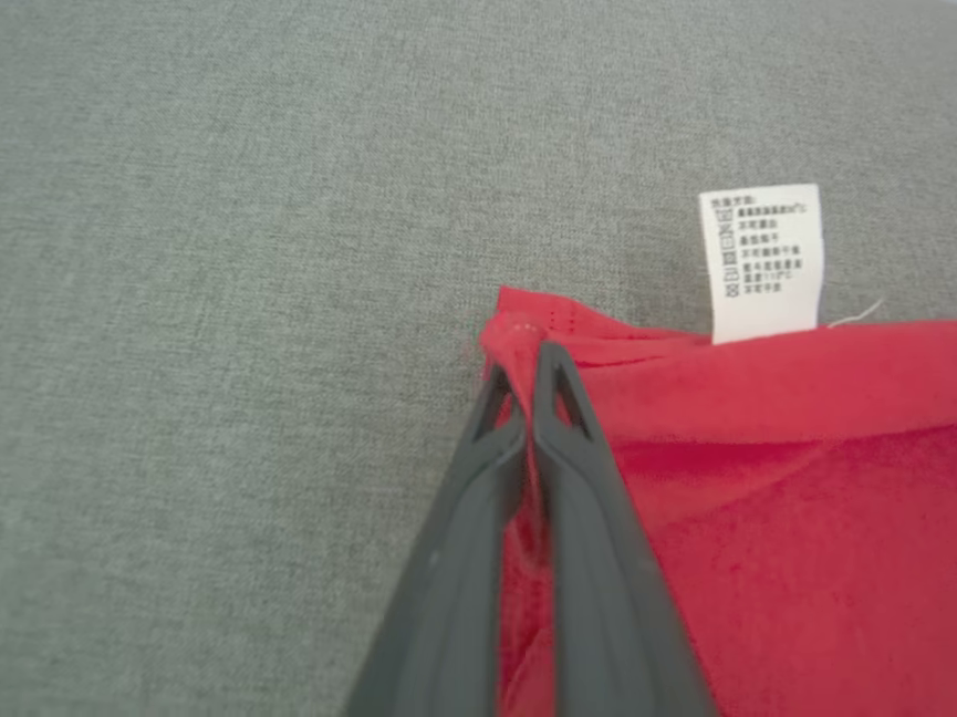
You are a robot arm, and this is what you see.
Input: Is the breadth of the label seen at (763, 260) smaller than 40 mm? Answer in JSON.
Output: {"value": true}
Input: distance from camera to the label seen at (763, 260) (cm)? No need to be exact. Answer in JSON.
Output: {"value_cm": 11}
